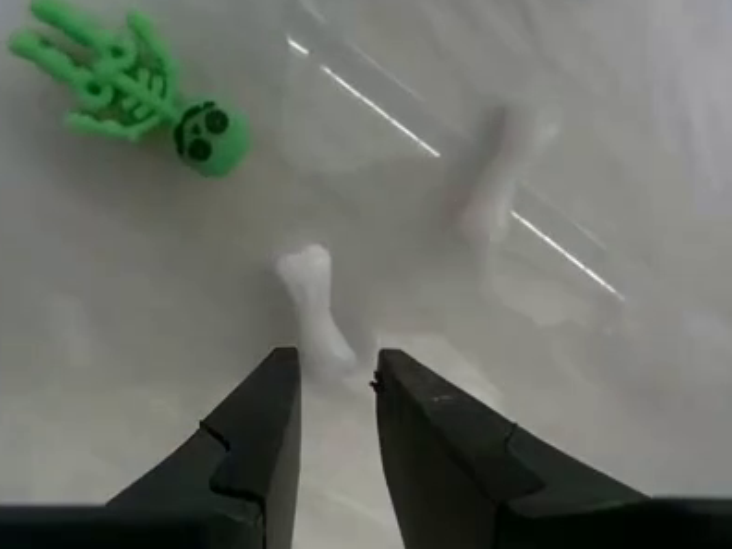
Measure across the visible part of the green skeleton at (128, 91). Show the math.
Physical size ≈ 1.7 cm
Edges: (113, 136), (153, 24)
Size in pixels = sqrt((153 - 113)^2 + (136 - 24)^2) = 119 px
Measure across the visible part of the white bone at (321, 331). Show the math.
Physical size ≈ 2.6 cm
Edges: (299, 248), (334, 377)
Size in pixels = sqrt((334 - 299)^2 + (377 - 248)^2) = 134 px
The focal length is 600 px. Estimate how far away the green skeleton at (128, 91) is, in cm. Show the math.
Depth = focal length * physical size / size in pixels = 600 * 1.7 / 119 = 8.6 cm
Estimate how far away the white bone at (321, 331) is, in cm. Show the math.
Depth = focal length * physical size / size in pixels = 600 * 2.6 / 134 = 11.6 cm
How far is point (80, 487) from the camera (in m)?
0.113
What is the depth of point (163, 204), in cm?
10.1
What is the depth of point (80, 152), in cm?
9.7
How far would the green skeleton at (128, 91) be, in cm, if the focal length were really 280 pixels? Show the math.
Depth = focal length * physical size / size in pixels = 280 * 1.7 / 119 = 4.0 cm
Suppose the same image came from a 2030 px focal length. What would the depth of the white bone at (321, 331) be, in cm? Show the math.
Depth = focal length * physical size / size in pixels = 2030 * 2.6 / 134 = 39.4 cm
